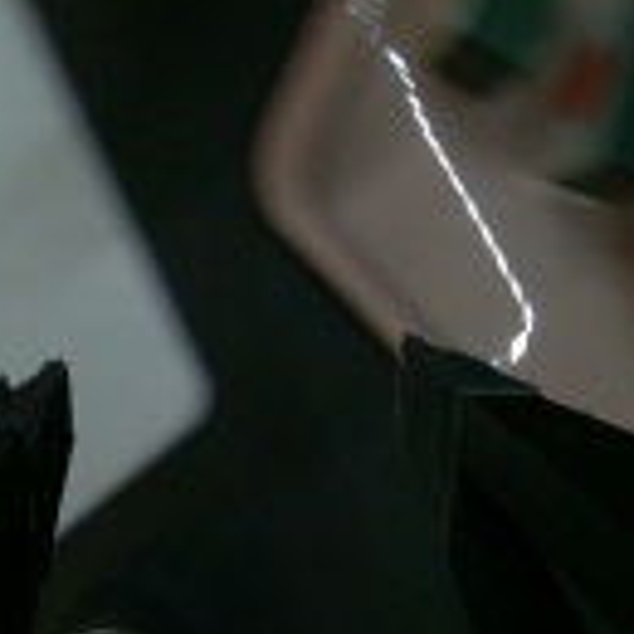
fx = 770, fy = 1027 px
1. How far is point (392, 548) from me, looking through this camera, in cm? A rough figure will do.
24 cm
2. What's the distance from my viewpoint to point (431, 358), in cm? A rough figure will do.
13 cm
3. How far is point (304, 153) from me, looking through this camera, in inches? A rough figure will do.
9 in
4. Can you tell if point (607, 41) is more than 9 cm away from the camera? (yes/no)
yes
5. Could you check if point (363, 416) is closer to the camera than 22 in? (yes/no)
yes
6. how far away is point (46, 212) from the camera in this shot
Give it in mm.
225 mm
